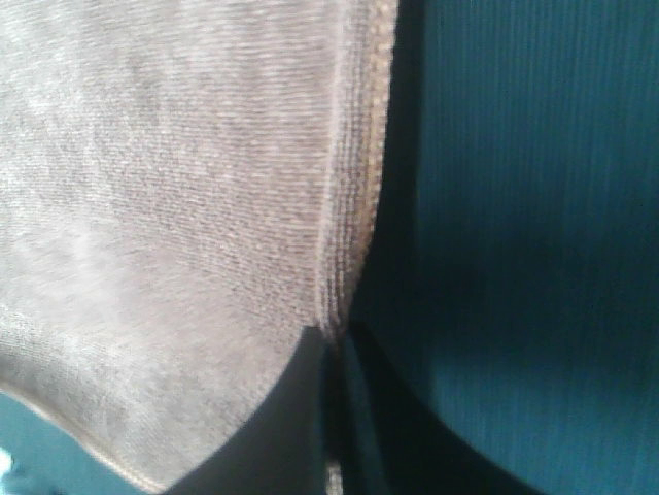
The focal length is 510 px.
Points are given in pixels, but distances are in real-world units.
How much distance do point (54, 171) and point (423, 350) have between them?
0.130 m

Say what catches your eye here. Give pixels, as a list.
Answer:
- hem (355, 206)

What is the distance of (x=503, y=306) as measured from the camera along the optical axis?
0.113 meters

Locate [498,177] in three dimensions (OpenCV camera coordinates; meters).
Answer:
(0.034, -0.010, 0.104)

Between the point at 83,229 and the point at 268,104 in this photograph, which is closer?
the point at 268,104

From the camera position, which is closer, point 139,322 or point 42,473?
point 139,322

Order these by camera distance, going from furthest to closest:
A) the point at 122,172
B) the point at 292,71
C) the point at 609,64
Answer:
the point at 122,172 > the point at 292,71 > the point at 609,64

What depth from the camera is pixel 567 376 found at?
0.111 meters

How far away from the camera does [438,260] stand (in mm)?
116

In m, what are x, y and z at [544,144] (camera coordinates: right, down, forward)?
(0.041, -0.016, 0.100)

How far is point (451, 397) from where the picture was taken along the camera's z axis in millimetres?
130

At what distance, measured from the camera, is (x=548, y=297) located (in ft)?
0.352

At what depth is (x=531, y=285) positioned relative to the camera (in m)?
0.108

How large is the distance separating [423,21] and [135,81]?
8.1cm

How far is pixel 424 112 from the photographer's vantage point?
107 millimetres

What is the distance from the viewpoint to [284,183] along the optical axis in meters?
0.126

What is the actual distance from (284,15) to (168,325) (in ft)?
0.329
